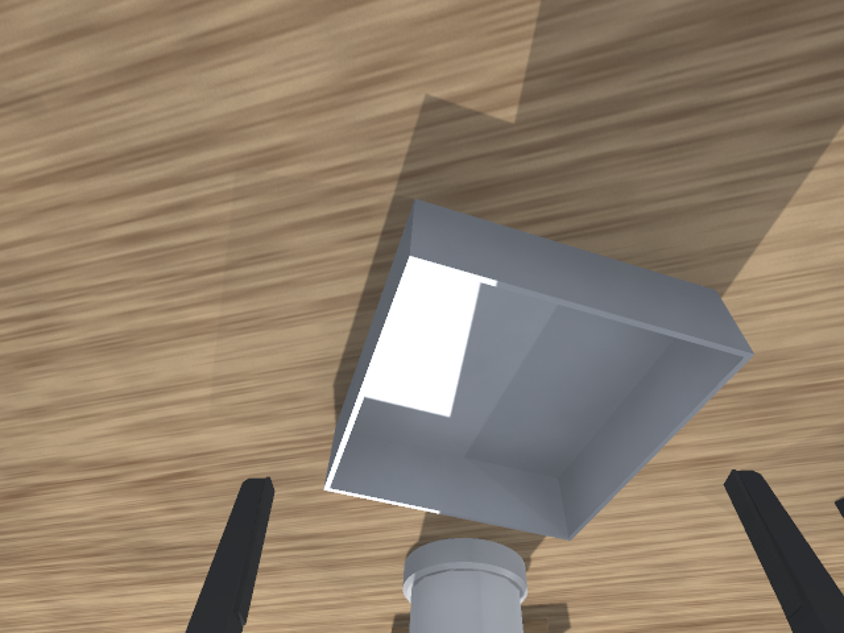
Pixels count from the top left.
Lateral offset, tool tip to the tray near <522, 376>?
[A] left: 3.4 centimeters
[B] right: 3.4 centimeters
[B]

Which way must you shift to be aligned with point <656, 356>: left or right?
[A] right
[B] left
[A]

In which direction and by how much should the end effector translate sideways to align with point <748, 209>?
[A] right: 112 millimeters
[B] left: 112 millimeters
[A]

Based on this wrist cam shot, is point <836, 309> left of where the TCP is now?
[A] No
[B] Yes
[A]

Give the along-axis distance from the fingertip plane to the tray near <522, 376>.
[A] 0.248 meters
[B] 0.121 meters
[B]

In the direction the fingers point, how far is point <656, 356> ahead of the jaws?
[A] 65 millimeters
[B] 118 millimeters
[B]

